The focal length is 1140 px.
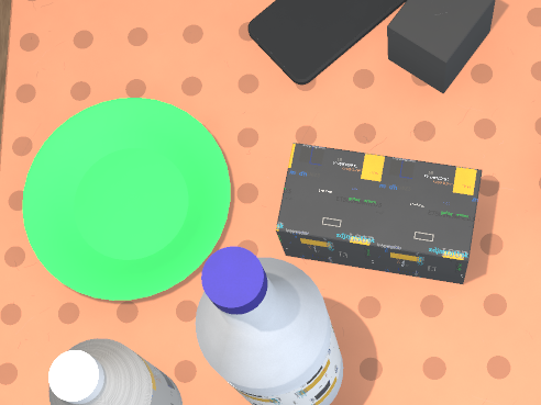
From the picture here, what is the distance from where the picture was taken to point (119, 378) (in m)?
0.690

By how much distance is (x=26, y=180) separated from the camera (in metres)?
0.869

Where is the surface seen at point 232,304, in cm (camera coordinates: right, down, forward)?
(-1.8, 4.8, 53.8)

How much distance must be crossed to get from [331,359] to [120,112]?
28.6 centimetres

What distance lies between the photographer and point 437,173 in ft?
2.564

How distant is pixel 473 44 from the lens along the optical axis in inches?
33.86

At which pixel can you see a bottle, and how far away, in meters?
[268, 334], 0.602 meters

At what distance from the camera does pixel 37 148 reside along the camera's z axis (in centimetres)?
90.0

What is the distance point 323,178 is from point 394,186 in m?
0.049

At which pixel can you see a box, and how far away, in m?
(440, 27), 0.826 m

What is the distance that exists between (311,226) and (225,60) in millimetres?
190

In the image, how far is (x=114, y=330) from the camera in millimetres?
851

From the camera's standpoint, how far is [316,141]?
87.6cm

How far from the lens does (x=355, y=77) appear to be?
0.888m

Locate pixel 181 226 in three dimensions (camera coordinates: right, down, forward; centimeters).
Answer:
(-6.7, 1.8, 86.4)
